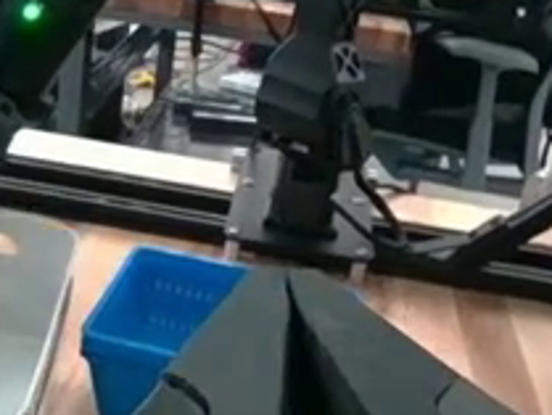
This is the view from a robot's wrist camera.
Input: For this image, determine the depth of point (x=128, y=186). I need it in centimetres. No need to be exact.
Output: 79 centimetres.
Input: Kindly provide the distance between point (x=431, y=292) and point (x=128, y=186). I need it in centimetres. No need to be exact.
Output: 29 centimetres.
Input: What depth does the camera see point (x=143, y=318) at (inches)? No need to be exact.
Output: 21 inches.
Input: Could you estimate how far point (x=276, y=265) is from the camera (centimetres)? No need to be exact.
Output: 72 centimetres.
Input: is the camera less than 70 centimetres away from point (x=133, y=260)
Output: Yes.
